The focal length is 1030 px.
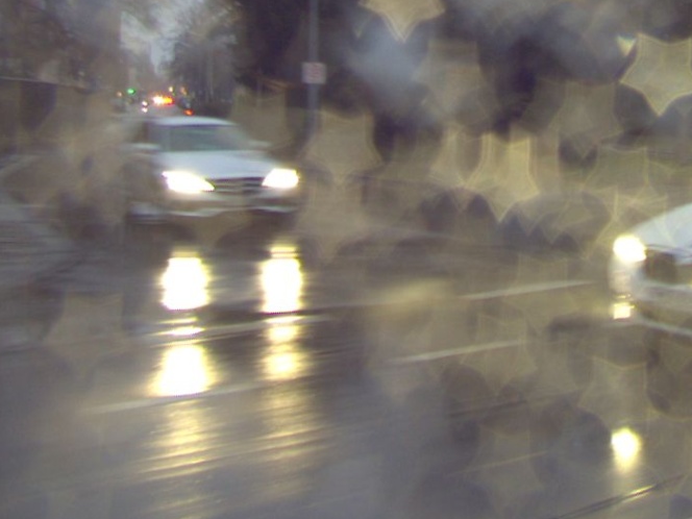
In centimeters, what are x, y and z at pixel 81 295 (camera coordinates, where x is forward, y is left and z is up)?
(920, 224, -27)

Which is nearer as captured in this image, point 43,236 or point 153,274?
point 153,274

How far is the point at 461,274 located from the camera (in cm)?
998

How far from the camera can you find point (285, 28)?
46.8 m

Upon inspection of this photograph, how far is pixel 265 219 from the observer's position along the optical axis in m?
14.7

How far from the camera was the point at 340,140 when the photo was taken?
2963 centimetres

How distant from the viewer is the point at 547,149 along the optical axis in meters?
28.3

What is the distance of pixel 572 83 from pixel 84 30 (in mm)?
39124

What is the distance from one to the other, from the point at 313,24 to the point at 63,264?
31.7 m

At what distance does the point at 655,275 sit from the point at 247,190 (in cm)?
848

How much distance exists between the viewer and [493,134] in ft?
87.9

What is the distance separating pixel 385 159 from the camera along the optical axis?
28694mm

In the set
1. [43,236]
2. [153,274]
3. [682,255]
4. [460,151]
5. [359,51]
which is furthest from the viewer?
[359,51]

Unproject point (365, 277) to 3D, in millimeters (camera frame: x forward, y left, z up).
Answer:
(9922, -203, -157)

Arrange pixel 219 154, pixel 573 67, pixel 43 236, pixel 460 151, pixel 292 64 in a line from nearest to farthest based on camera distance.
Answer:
1. pixel 43 236
2. pixel 219 154
3. pixel 460 151
4. pixel 573 67
5. pixel 292 64

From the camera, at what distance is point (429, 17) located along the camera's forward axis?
36367mm

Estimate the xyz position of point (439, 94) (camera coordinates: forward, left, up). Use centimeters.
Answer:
(3041, -282, 474)

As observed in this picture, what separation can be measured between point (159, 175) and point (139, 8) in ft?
192

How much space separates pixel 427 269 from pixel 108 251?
385cm

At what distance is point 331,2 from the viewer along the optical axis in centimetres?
4181

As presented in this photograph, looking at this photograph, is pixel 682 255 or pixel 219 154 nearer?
pixel 682 255

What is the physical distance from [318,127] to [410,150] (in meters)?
4.15

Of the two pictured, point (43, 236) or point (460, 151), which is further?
point (460, 151)
